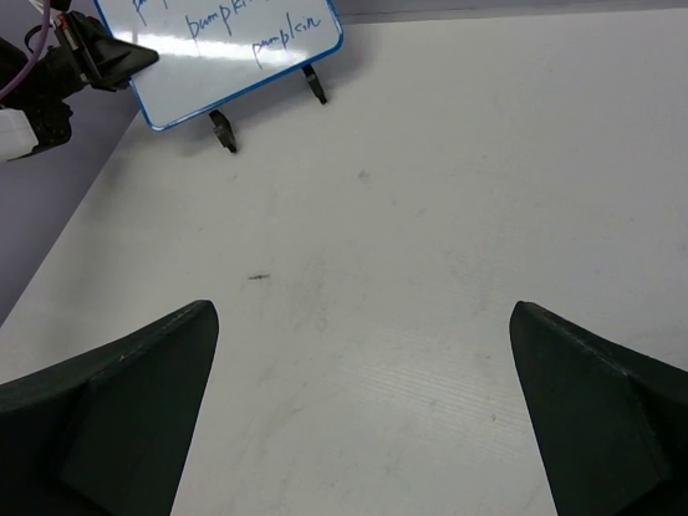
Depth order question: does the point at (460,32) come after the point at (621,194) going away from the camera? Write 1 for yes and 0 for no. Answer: 1
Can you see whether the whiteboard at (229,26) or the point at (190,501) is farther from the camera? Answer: The whiteboard at (229,26).
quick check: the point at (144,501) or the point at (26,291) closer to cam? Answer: The point at (144,501).
